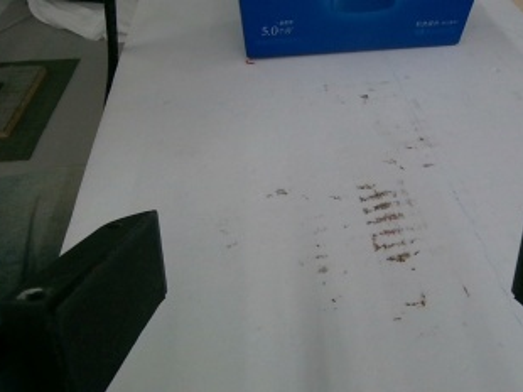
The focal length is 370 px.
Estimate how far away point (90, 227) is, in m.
0.27
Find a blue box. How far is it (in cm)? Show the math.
Position in the image: (356, 26)
Opposite edges: (243, 29), (463, 29)
Size in the image = 463 − 243 = 220 px
Physical size ≈ 24.1 cm
Distance = focal length × physical size ÷ size in the image = 370 × 24.1 ÷ 220 = 40.5 cm
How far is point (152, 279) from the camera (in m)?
0.09
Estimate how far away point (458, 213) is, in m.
0.28
